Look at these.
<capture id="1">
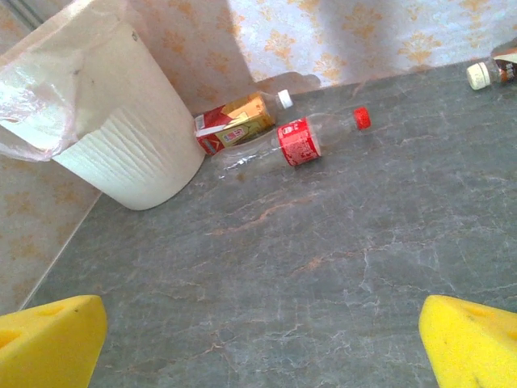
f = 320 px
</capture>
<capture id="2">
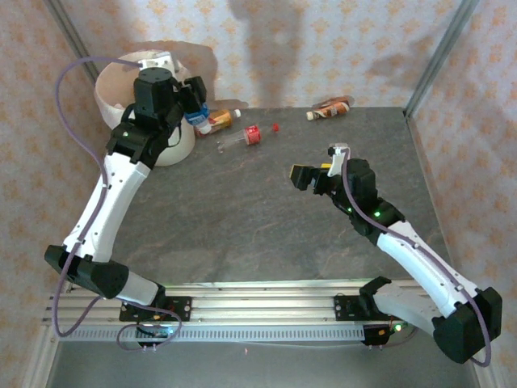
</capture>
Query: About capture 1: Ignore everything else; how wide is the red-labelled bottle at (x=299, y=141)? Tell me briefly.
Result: Width-wise, the red-labelled bottle at (x=299, y=141) comes in at 2.4 in.
